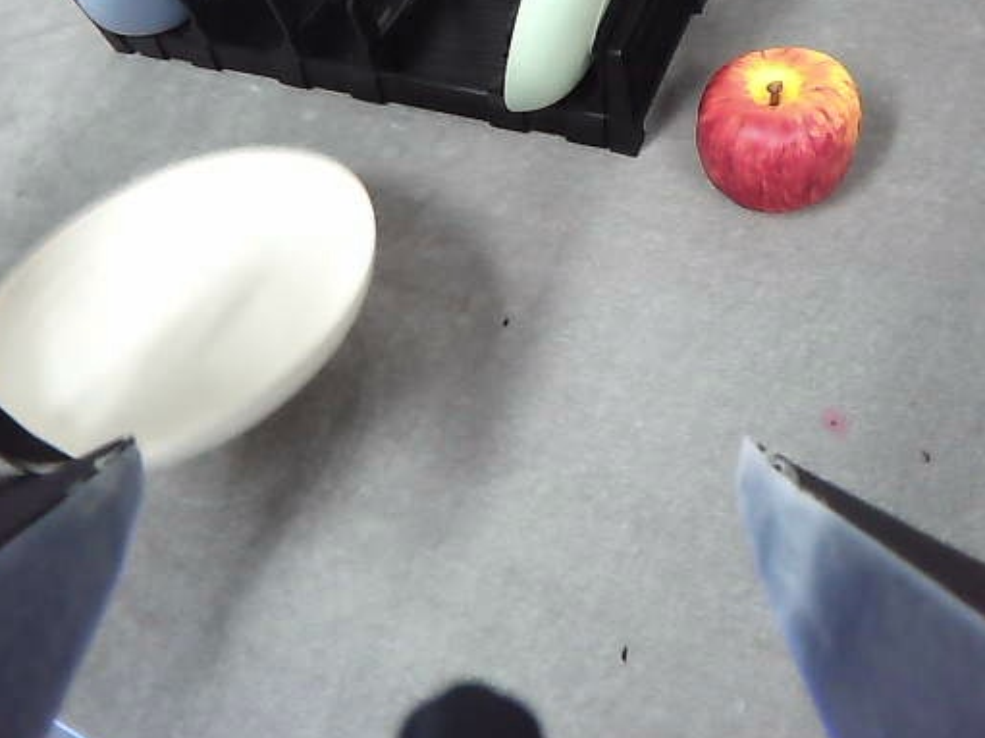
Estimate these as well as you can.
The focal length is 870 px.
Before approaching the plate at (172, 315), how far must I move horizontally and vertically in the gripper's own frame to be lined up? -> 15.0 centimeters to the left; 10.3 centimeters down.
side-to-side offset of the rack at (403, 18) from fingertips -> 3.4 centimeters to the left.
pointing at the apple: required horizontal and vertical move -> 14.1 centimeters to the right; 1.0 centimeters up.
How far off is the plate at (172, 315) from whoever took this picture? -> About 45.6 centimeters.
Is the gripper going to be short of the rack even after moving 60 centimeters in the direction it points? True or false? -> False.
